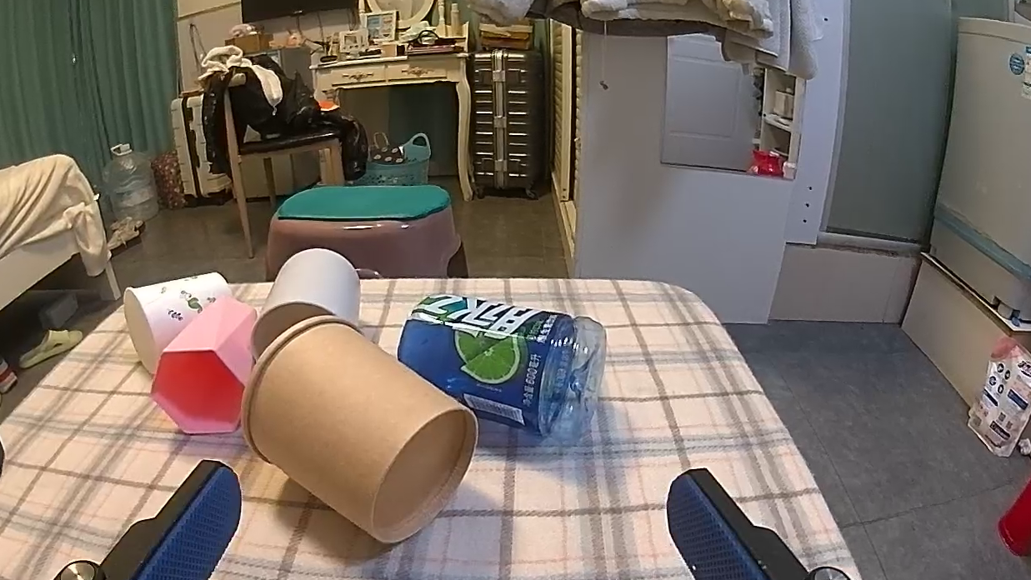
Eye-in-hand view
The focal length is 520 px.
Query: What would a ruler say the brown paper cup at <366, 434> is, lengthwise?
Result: 11.5 centimetres.
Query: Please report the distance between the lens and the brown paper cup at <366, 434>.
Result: 20.7 centimetres.
